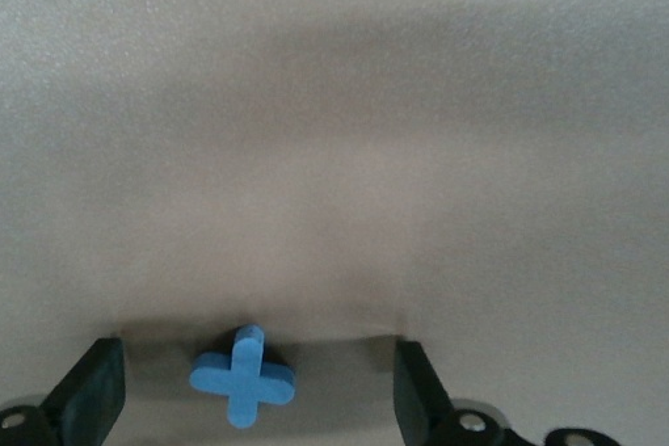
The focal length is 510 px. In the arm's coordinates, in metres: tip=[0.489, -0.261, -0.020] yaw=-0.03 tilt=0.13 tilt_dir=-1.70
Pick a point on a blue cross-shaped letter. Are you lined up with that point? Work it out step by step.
Blue cross-shaped letter: pixel (252, 382)
Going straight down, the gripper lands at: (258, 373)
Error right in the picture ≈ 0.000 m
Error up in the picture ≈ 0.010 m
Picture right, in the arm's axes = (cos(yaw), sin(yaw)) = (cos(-0.03), sin(-0.03)) = (1.000, -0.030)
Picture up, in the arm's axes = (-sin(yaw), cos(yaw)) = (0.030, 1.000)
Move = error right × picture right + error up × picture up = 0.000 × (1.000, -0.030) + 0.010 × (0.030, 1.000) = (0.000, 0.010) m
New position = tip + move = (0.489, -0.261) + (0.000, 0.010) = (0.489, -0.251) m
Distance to move = √(0.000² + 0.010²) = 0.010 m
Lined up (within 0.02 m)? 0.010 < 0.02, so yes
